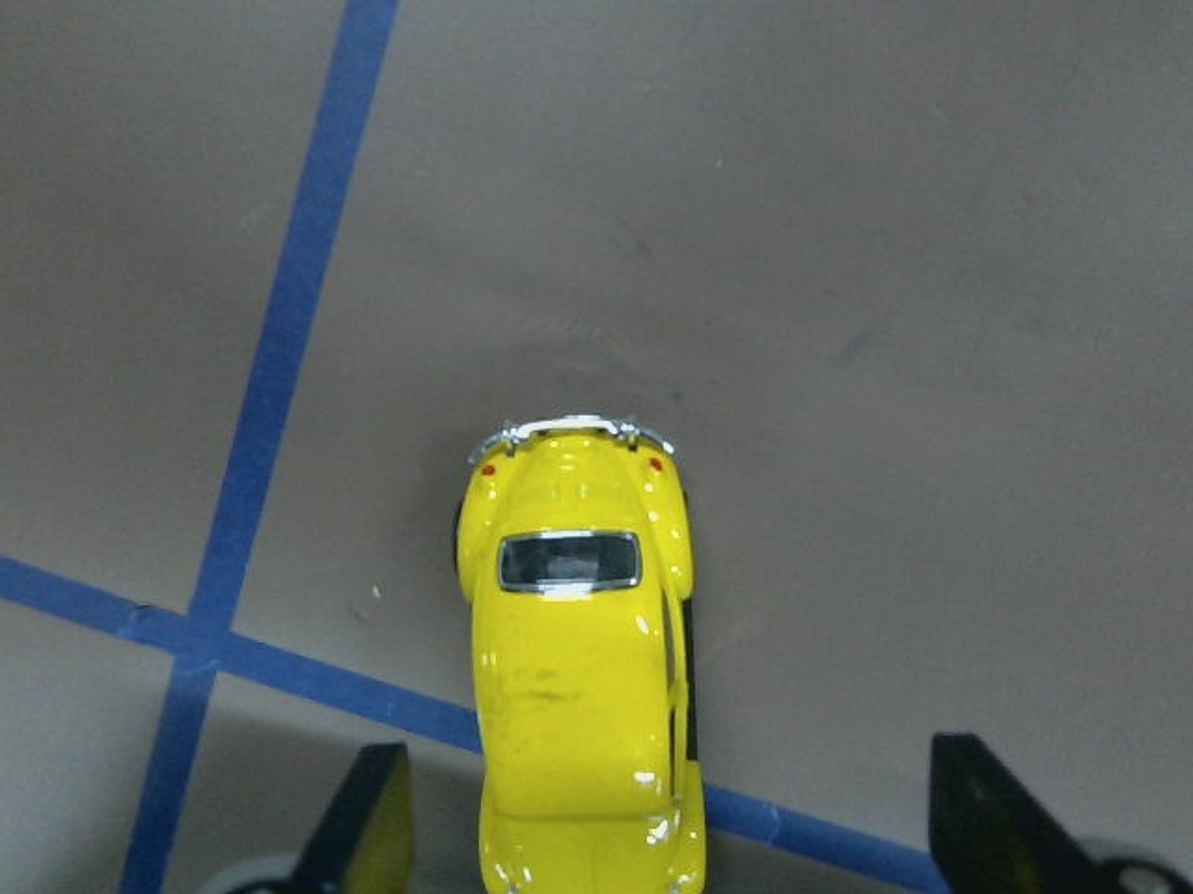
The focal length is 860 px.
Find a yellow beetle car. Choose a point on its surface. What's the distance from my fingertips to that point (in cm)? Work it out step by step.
Where the fingertips would meet: at (666, 764), depth ~ 16.0 cm
Yellow beetle car: at (573, 548), depth ~ 15.9 cm
Ahead = object depth - fingertip depth = 15.9 - 16.0 = -0.1 cm
Right of the fingertips ~ -1.7 cm
Down from the fingertips ~ -4.0 cm
Distance = sqrt(ahead**2 + right**2 + down**2) = sqrt((-0.1)**2 + (-1.7)**2 + (-4.0)**2) = 4.3 cm
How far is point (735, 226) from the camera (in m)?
0.176
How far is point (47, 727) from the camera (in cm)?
20.1
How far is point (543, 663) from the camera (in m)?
0.156
